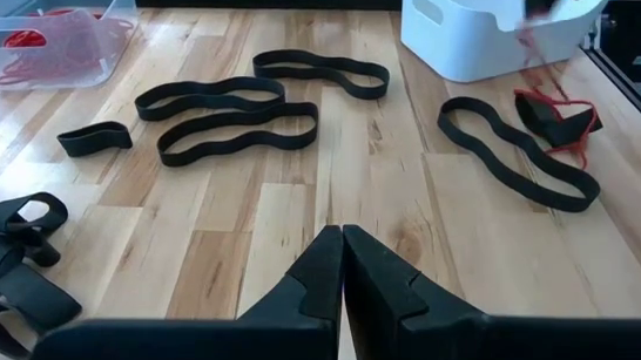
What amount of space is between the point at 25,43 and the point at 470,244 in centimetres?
43.7

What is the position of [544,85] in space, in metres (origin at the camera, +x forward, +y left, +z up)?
(0.412, -0.240, 0.102)

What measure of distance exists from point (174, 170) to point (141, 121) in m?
0.083

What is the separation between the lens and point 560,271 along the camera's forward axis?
0.835ft

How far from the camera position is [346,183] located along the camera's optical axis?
0.308m

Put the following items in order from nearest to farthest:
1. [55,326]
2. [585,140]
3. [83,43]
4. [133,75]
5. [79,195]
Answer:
[55,326] < [79,195] < [585,140] < [83,43] < [133,75]

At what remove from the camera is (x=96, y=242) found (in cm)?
26.5

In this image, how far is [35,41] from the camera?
0.358 meters

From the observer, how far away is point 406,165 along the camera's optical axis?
1.059 feet

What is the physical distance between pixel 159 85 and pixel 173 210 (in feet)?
0.607

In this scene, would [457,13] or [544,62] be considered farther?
[544,62]

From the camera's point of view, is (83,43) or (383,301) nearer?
(383,301)

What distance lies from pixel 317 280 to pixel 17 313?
248 millimetres

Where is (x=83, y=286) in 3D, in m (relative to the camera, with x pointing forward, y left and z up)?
(0.241, 0.153, -0.069)

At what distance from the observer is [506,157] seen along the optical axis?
33.1 centimetres

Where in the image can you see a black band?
(554, 119)

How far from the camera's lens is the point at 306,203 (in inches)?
11.54

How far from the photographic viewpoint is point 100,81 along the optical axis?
403 mm
